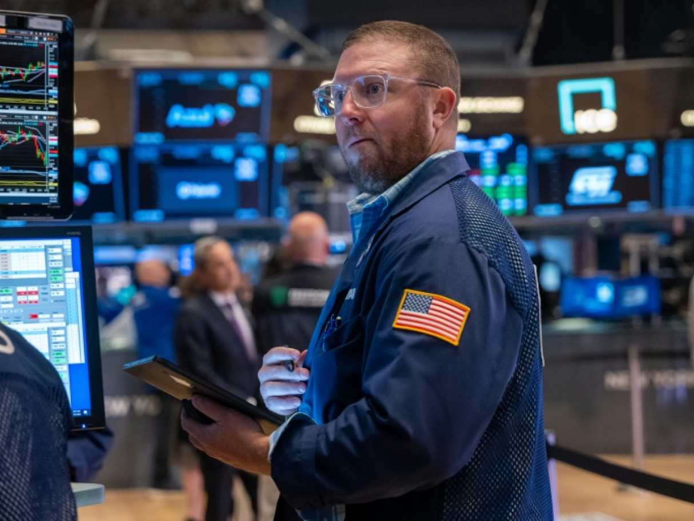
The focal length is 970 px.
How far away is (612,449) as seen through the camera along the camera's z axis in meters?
7.90

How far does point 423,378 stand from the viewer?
60.3 inches

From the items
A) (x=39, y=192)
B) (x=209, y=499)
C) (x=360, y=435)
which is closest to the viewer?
(x=360, y=435)

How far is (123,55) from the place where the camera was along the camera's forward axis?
34.8ft

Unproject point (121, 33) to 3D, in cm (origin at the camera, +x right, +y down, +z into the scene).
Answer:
(-261, -262, 1128)

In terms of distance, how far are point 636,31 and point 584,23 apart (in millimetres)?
603

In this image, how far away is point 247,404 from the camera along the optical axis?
1.78 meters

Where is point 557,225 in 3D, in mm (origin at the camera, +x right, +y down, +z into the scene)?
(1806, -297, 8298)

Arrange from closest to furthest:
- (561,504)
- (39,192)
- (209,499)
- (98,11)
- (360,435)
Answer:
(360,435), (39,192), (209,499), (561,504), (98,11)

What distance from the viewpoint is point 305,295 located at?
5020 millimetres

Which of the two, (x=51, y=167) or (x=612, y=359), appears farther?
(x=612, y=359)

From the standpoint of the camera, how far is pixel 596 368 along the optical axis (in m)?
7.89

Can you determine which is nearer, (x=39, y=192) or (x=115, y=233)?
(x=39, y=192)

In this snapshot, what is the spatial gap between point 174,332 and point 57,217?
330 centimetres

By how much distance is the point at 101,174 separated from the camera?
7055 millimetres

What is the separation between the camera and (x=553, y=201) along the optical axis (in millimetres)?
7591

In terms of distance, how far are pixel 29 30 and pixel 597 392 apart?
21.3 feet

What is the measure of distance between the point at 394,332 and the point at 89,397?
2.91 ft

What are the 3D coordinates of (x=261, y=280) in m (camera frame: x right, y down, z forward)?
(-0.48, 0.11, 5.48)

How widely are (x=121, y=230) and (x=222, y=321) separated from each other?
2135 mm

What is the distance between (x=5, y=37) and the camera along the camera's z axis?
2225 millimetres

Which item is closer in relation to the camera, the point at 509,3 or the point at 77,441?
the point at 77,441

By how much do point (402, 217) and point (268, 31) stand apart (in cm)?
1016
